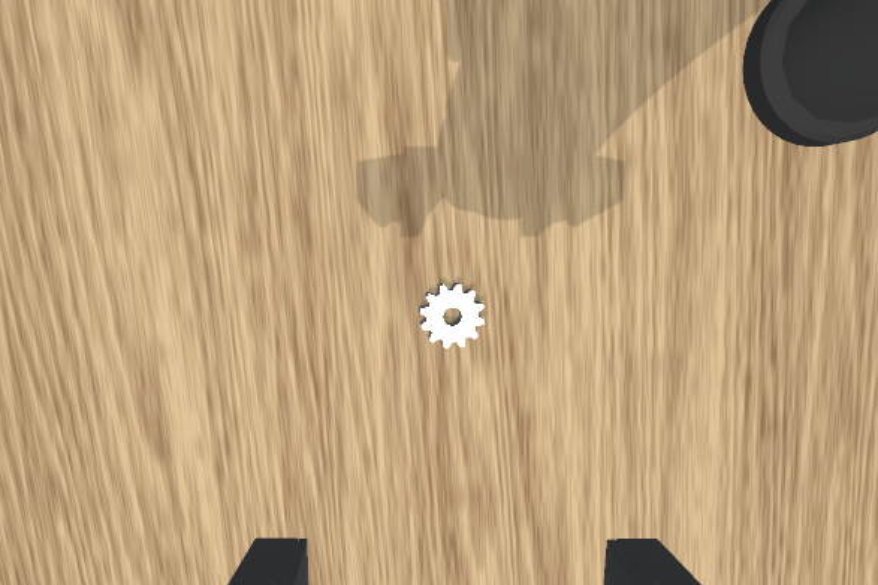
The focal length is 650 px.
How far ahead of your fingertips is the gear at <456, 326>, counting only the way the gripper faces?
0.259 m.

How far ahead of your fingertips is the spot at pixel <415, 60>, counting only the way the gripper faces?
0.275 m.

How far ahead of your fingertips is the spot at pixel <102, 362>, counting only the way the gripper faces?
0.269 m.

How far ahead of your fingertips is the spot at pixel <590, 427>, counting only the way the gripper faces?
0.274 m.

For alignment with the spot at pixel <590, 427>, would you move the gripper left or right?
Right.

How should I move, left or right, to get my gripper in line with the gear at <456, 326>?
Right.

